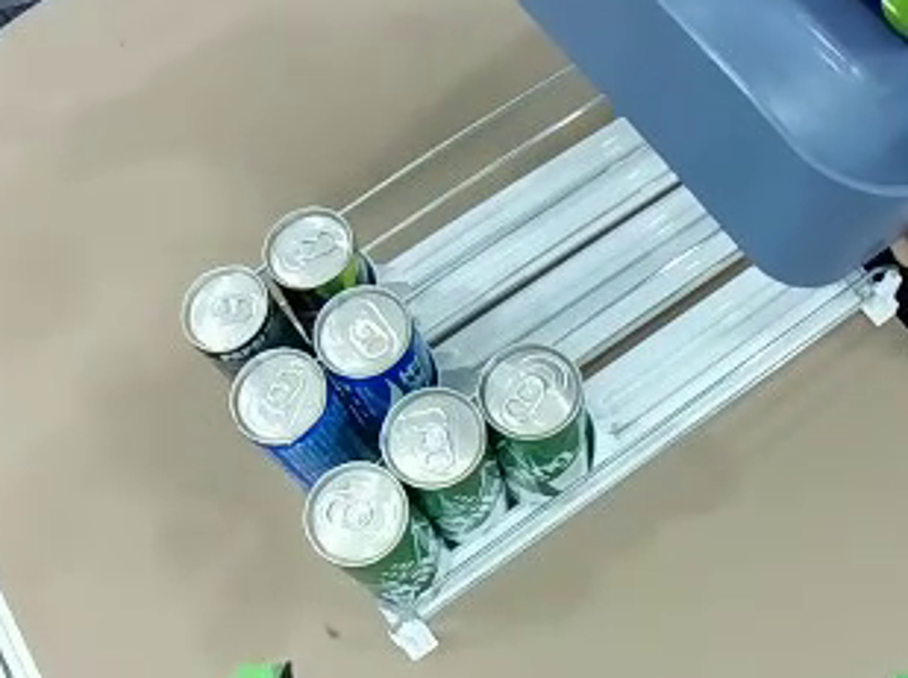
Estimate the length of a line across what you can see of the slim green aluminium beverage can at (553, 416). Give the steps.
True span ≈ 4.6 cm
Edges: (497, 434), (586, 406)
Apparent span = sqrt((586 - 497)^2 + (434 - 406)^2) = 93 px
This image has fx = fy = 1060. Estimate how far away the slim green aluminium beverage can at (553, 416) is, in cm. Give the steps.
Distance = focal length * true span / apparent span = 1060 * 4.6 / 93 = 52.4 cm
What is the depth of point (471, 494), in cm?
53.6
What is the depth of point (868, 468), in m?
0.638
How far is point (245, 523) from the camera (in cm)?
64.9
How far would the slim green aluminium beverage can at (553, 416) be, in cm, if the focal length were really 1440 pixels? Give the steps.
Distance = focal length * true span / apparent span = 1440 * 4.6 / 93 = 71.2 cm
